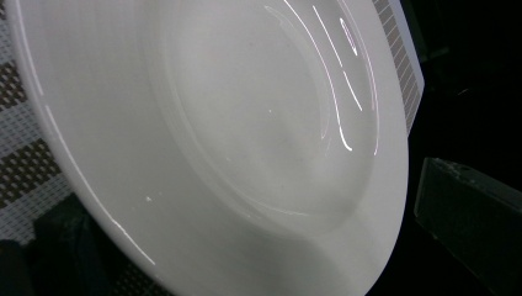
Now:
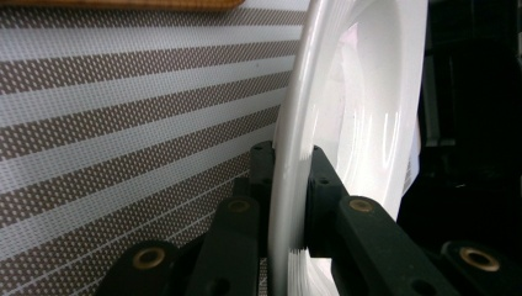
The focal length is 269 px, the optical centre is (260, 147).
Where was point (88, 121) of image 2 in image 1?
out of view
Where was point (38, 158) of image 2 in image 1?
out of view
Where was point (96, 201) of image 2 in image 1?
out of view
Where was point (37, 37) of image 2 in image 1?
out of view
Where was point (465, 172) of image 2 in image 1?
[465, 77]
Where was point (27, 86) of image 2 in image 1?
out of view
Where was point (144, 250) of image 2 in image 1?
on the gripper
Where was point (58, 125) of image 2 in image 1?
out of view
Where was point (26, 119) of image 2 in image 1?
out of view
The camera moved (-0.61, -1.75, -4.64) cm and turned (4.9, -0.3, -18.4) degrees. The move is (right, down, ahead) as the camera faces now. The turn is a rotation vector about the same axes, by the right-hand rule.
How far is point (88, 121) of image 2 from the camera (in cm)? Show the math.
Same point in image 1: out of view, so can't triangulate
Depth by eye ≈ 11.2 cm
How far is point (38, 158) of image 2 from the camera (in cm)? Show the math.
Same point in image 1: out of view, so can't triangulate
Depth by eye ≈ 10.0 cm
